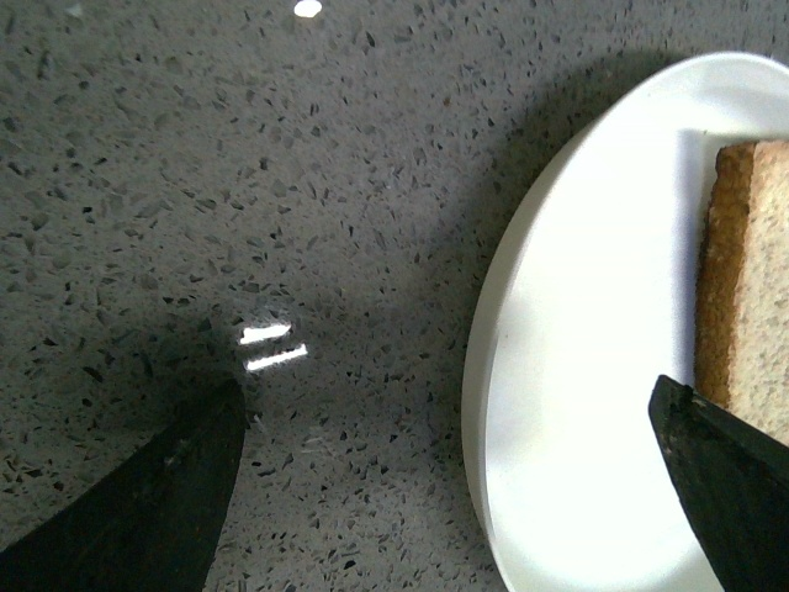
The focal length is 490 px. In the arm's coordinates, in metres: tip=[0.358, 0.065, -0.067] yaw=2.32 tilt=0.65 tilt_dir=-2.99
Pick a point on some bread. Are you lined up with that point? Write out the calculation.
Bread: at (744, 271)
Spot straight below the gripper: (406, 379)
Gap right in the picture: about 0.108 m
Gap up in the picture: about 0.029 m
Picture right, in the arm's axes = (cos(yaw), sin(yaw)) = (cos(2.32), sin(2.32)) = (-0.681, 0.732)
Picture up, in the arm's axes = (-sin(yaw), cos(yaw)) = (-0.732, -0.681)
Move = gap right * picture right + gap up * picture up = 0.108 * (-0.681, 0.732) + 0.029 * (-0.732, -0.681) = (-0.095, 0.059) m
Goal = tip + move = (0.358, 0.065) + (-0.095, 0.059) = (0.263, 0.124) m
Distance to move = sqrt((-0.095)^2 + 0.059^2) = 0.112 m
Lined up (within 0.02 m)? 0.112 >= 0.02, so no
